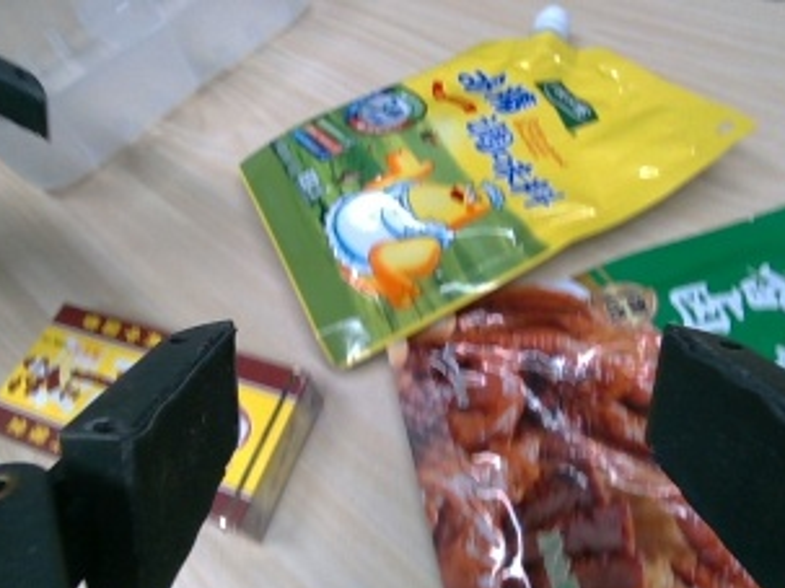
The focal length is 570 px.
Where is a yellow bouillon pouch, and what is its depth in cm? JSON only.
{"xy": [428, 187], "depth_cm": 24.8}
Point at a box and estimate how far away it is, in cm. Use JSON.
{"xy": [89, 345], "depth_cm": 22.6}
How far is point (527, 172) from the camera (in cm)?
25.5
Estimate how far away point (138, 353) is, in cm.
22.0
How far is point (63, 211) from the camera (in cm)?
30.8
